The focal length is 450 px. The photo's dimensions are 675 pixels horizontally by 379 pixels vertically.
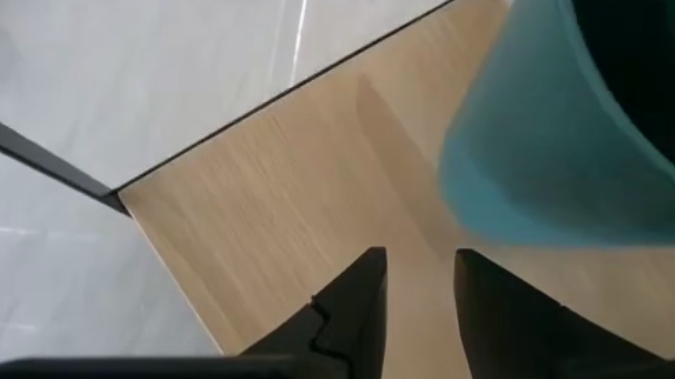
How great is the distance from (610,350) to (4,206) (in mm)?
252

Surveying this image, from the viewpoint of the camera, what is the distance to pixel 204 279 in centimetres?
18.2

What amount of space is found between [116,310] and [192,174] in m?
0.076

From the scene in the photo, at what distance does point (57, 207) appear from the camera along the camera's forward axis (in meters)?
0.222

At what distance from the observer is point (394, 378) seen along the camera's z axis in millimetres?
175

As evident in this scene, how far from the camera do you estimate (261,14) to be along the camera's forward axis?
24.6 centimetres

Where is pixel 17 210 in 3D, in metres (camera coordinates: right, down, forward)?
(-0.148, 0.010, 0.221)

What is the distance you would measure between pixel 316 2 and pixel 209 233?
14.2 centimetres

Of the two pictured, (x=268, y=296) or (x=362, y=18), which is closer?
(x=268, y=296)

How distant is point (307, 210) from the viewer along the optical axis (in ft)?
0.624

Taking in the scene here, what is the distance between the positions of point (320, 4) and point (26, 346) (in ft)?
0.709

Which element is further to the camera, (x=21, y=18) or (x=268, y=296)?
(x=21, y=18)

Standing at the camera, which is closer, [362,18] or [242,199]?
[242,199]

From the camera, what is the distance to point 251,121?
19.8 centimetres

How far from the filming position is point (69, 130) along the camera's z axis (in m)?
0.229

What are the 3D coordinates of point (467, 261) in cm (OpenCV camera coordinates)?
(2.8, 1.6, 9.5)

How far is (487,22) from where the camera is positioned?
0.717ft

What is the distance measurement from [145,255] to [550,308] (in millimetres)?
193

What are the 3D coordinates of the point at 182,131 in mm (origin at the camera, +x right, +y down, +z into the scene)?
(-75, -29, 228)

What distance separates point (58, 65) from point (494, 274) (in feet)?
0.793

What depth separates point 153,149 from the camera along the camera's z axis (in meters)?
0.225
